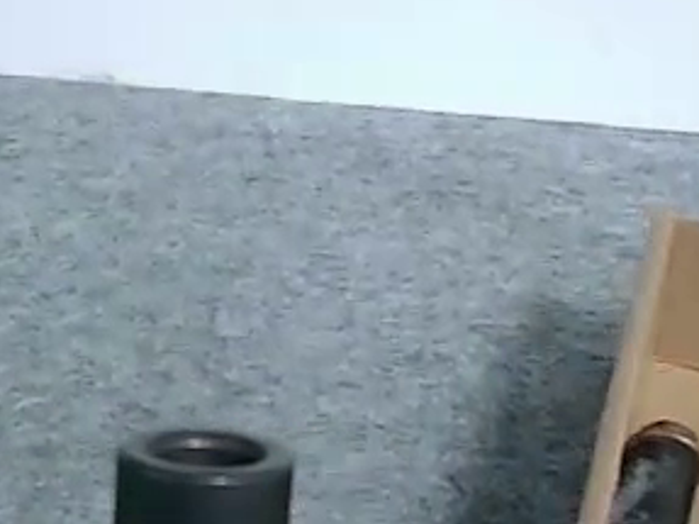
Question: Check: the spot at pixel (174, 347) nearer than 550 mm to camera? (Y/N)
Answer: Y

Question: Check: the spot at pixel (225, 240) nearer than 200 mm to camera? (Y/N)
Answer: N

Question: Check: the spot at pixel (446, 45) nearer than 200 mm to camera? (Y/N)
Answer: N

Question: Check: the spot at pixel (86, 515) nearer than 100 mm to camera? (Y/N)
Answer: N

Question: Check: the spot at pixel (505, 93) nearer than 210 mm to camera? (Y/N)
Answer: N

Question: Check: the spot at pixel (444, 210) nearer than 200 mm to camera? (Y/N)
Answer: N

